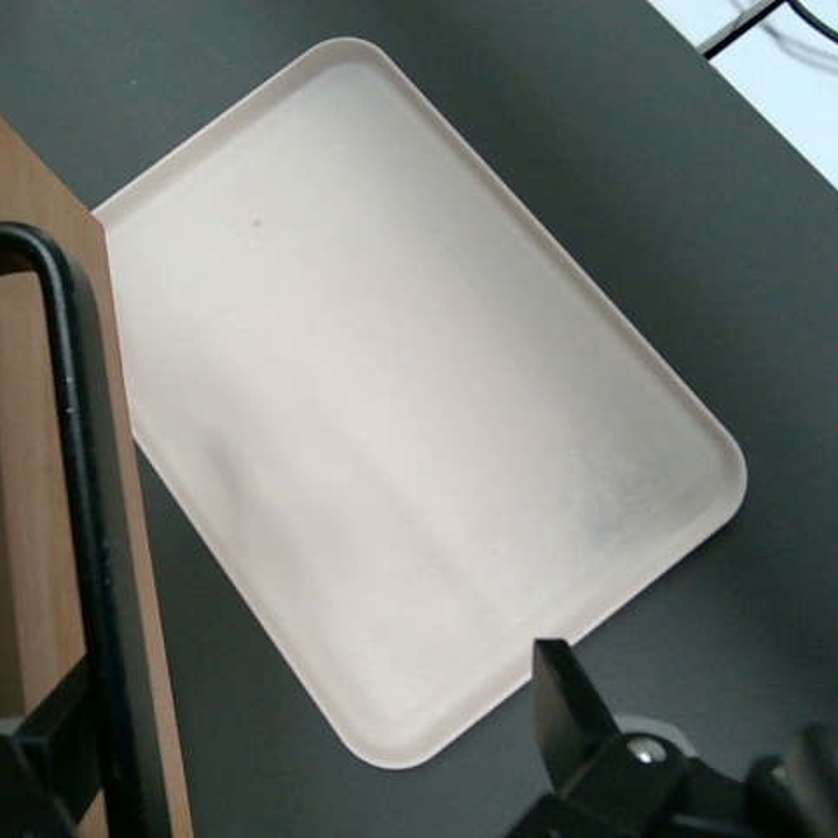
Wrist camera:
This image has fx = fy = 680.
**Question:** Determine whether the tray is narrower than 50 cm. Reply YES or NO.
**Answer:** YES

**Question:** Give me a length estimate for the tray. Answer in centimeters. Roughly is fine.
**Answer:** 38 cm

